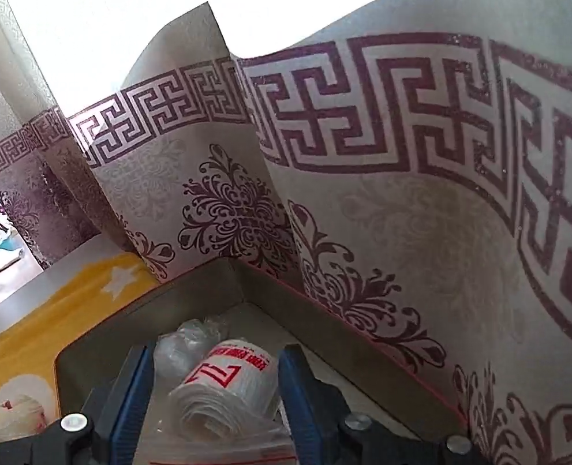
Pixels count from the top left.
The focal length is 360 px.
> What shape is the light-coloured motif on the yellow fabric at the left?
A star
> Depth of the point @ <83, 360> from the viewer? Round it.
About 24 cm.
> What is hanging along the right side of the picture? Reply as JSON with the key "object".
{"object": "curtain"}
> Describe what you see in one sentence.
Your dark gripper fingers are over an open box holding a white item with red printing and some crumpled clear plastic, with patterned curtains hanging behind it.
